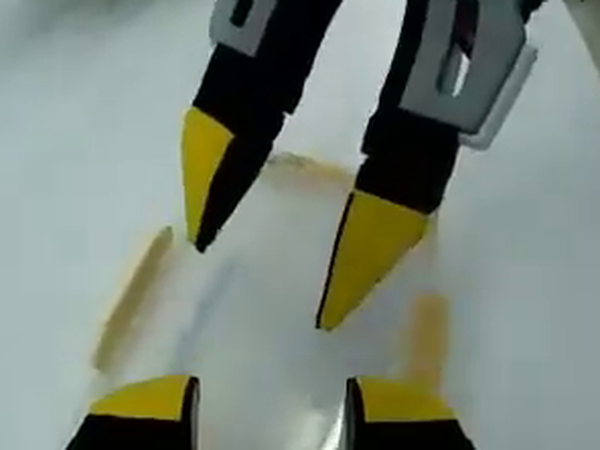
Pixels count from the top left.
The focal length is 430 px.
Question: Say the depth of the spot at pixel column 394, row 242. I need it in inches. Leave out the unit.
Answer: 4.3

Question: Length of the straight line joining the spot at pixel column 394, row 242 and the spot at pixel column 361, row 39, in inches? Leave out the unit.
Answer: 12.8

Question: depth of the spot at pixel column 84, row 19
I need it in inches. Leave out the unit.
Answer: 17.8

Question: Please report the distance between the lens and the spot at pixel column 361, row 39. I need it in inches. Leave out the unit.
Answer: 14.9

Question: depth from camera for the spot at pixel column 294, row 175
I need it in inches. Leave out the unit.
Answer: 11.1

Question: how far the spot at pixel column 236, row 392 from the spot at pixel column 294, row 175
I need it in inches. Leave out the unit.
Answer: 5.7

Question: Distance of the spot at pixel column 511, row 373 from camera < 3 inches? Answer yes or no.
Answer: no

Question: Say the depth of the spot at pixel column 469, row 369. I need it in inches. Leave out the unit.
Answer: 8.0

